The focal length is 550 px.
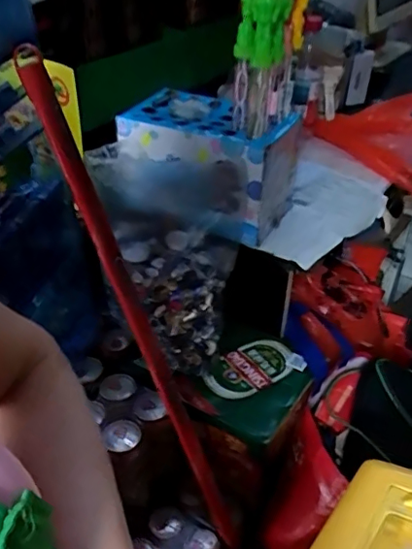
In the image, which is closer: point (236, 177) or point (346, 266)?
point (236, 177)

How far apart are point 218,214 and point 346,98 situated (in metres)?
0.646

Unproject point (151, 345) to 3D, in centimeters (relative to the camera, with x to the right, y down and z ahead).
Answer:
(-6.1, 8.0, 60.5)

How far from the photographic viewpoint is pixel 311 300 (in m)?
1.000

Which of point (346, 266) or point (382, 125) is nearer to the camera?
point (382, 125)

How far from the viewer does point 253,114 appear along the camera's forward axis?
738 mm

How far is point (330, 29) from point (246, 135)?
65.8 centimetres

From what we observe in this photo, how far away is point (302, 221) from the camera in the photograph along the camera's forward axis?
906 mm

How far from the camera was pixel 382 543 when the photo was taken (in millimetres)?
495

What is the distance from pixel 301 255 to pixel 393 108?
1.400ft

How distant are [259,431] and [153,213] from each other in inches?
14.02

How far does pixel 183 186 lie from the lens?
2.613ft

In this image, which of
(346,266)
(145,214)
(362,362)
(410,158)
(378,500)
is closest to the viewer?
(378,500)

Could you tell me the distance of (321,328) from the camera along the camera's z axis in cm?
95.3

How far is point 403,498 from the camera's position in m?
0.519

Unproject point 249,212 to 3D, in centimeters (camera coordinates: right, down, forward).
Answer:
(6.0, -8.5, 77.7)

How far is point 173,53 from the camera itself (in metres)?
0.943

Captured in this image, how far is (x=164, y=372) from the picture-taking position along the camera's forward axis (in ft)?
2.071

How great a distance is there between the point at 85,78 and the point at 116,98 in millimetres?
54

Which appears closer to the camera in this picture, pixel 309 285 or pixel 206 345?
pixel 206 345

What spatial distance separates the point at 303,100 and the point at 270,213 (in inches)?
13.38

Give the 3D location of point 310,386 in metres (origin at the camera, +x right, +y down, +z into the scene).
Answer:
(0.155, 0.167, 0.805)

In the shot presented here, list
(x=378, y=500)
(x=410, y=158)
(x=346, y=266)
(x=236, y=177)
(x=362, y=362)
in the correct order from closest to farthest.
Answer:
(x=378, y=500) → (x=236, y=177) → (x=362, y=362) → (x=410, y=158) → (x=346, y=266)
